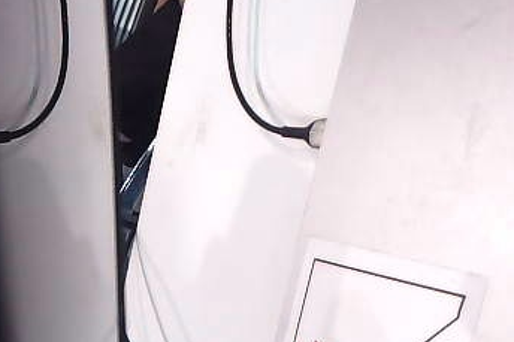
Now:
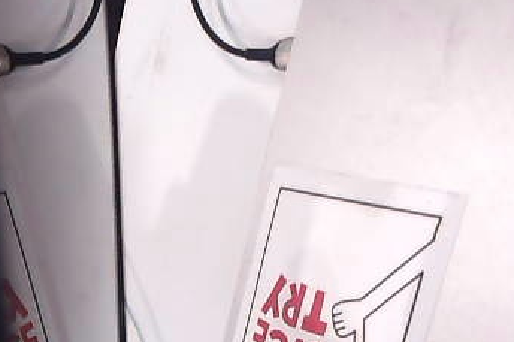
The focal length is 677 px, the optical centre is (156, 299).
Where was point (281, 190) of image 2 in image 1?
[315, 261]
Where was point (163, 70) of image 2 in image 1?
[205, 140]
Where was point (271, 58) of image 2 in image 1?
[305, 137]
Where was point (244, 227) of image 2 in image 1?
[280, 292]
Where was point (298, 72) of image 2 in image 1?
[330, 152]
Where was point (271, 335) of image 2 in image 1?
out of view
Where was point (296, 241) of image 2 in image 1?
[329, 310]
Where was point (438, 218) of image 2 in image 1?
[462, 298]
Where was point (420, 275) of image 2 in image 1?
out of view
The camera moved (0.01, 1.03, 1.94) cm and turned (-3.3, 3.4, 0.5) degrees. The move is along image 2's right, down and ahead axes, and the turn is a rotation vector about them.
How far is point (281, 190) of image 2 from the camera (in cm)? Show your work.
Same point in image 1: (315, 261)
Lens distortion: small
Corrected for the turn = (315, 261) rotated by (3.3, -3.4, -0.5) degrees = (273, 221)
Disparity in y = 221 - 190 = 31 px
Pixels from centre = 221 - 299 = -78 px
Depth = (focal length × move down - pixels from centre × move ahead) / disparity = (677 × 1.03 - (-78) × 1.94) / 31 = (697.31 - (-151.32)) / 31 = 848.63 / 31 = 27.4 cm
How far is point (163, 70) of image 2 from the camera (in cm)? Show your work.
Same point in image 1: (205, 140)
Lens distortion: small
Corrected for the turn = (205, 140) rotated by (3.3, -3.4, -0.5) degrees = (164, 98)
Disparity in y = 98 - 70 = 28 px
Pixels from centre = 98 - 299 = -201 px
Depth = (focal length × move down - pixels from centre × move ahead) / disparity = (677 × 1.03 - (-201) × 1.94) / 28 = (697.31 - (-389.94)) / 28 = 1087.25 / 28 = 38.8 cm
